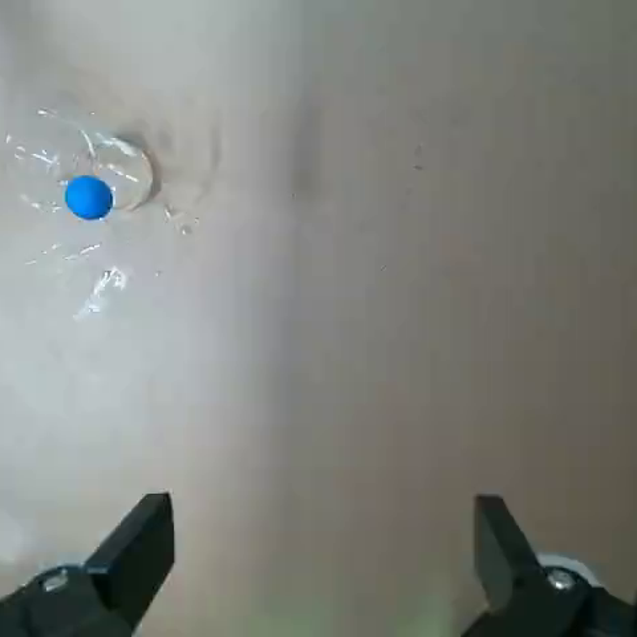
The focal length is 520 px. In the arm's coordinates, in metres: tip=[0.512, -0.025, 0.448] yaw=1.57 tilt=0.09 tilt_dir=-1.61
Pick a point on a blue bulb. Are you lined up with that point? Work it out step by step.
Blue bulb: at (86, 193)
Going straight down, the gripper lands at: (383, 324)
Gap right in the picture: about -0.225 m
Gap up in the picture: about 0.128 m
Picture right, in the arm's axes = (cos(yaw), sin(yaw)) = (cos(1.57), sin(1.57)) = (0.001, 1.000)
Picture up, in the arm's axes = (-sin(yaw), cos(yaw)) = (-1.000, 0.001)
Move = gap right * picture right + gap up * picture up = -0.225 * (0.001, 1.000) + 0.128 * (-1.000, 0.001) = (-0.128, -0.225) m
New position = tip + move = (0.512, -0.025) + (-0.128, -0.225) = (0.384, -0.250) m
Length of the move = sqrt((-0.128)^2 + (-0.225)^2) = 0.259 m
Lined up (within 0.02 m)? 0.259 >= 0.02, so no
